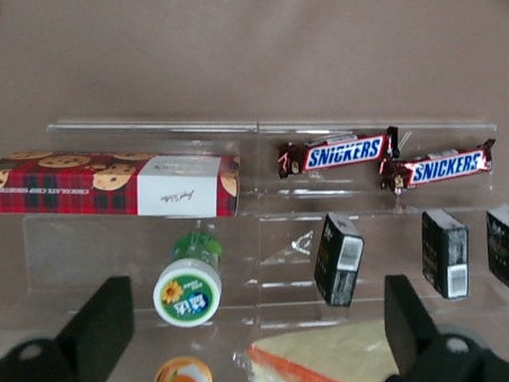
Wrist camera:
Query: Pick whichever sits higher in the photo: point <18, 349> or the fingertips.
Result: the fingertips
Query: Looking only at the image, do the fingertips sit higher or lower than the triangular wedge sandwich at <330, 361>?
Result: higher
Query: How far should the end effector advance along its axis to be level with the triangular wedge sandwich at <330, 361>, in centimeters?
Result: 17.8
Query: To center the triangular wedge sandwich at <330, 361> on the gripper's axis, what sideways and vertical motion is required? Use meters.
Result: right 0.042, down 0.158
